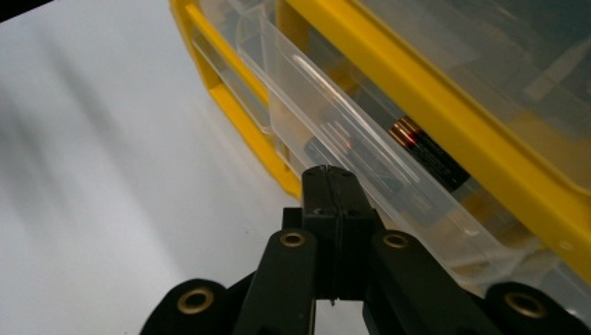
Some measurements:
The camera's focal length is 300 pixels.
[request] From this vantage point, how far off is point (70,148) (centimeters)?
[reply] 31.7cm
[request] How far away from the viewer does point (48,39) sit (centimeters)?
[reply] 37.8cm
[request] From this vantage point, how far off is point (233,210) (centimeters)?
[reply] 29.0cm
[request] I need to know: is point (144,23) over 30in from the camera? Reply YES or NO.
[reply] NO
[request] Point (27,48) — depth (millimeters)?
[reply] 371mm
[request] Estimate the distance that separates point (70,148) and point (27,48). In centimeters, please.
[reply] 16.7cm
